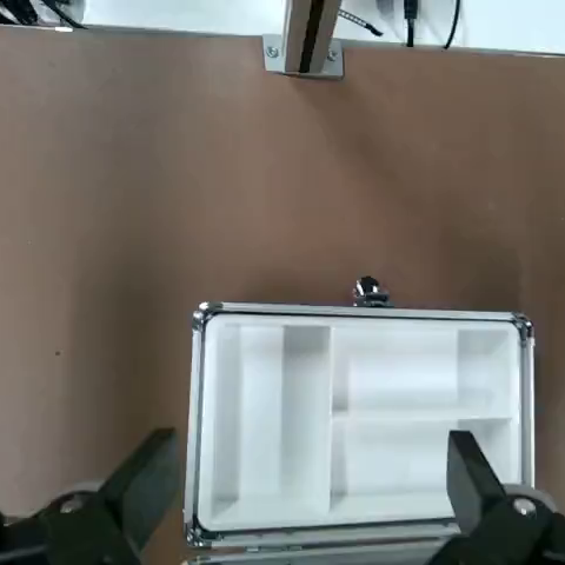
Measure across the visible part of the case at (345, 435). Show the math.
Real span ≈ 24.8 cm
Opposite edges: (189, 432), (532, 439)
Span in pixels = √((532 - 189)² + (439 - 432)²) = 343 px
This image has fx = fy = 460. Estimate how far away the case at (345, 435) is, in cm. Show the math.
Distance = focal length · real span / span in pixels = 460 · 24.8 / 343 = 33.3 cm
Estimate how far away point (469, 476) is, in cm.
11.1
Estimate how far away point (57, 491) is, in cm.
38.3
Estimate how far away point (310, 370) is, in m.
0.35
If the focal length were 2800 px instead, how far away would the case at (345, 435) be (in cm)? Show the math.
Distance = focal length · real span / span in pixels = 2800 · 24.8 / 343 = 202.4 cm
